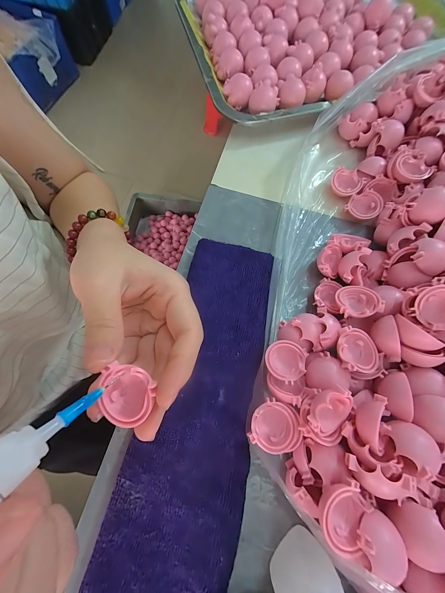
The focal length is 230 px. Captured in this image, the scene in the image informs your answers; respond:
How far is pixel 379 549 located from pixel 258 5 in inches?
20.05

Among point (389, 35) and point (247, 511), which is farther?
point (389, 35)

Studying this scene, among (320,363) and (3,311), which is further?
(3,311)

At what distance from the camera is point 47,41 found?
3.373 ft

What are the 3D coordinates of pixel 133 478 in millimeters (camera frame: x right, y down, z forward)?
(-59, 120, 150)

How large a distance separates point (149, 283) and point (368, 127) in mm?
284

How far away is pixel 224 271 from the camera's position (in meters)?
0.199

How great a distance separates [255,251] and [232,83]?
196 millimetres

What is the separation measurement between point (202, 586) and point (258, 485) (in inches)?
2.33

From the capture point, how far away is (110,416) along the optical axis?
4.47 inches

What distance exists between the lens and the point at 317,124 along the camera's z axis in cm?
23.6

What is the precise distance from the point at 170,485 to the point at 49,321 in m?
0.176

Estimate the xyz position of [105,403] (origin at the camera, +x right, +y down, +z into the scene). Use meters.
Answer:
(-0.059, 0.054, 0.115)

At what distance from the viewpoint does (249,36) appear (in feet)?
0.881

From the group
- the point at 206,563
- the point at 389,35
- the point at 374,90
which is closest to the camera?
the point at 206,563

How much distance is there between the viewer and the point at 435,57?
229 mm

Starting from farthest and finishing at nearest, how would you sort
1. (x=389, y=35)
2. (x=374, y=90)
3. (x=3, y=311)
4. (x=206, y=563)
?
(x=389, y=35)
(x=374, y=90)
(x=3, y=311)
(x=206, y=563)

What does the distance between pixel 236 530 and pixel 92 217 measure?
0.850 feet

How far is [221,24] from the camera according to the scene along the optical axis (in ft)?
0.890

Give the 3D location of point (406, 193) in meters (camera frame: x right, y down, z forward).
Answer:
(0.167, -0.093, 0.207)

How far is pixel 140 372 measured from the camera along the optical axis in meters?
0.115

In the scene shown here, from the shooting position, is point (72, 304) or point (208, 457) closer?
point (208, 457)

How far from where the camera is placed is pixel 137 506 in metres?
0.146
